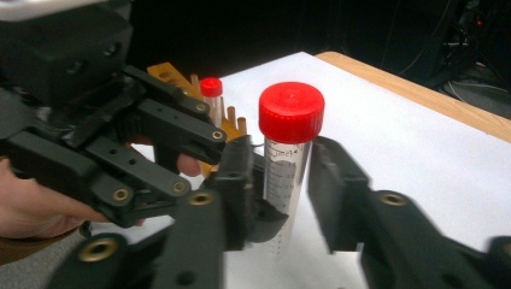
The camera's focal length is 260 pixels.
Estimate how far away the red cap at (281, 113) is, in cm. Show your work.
Physical span ~ 1.8 cm
Edge pixels: (259, 113), (322, 113)
Span in pixels = 322 - 259 = 63 px
Distance = focal length * physical span / span in pixels = 260 * 1.8 / 63 = 7.4 cm
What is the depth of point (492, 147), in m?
0.343
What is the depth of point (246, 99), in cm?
47.7
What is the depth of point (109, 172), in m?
0.117
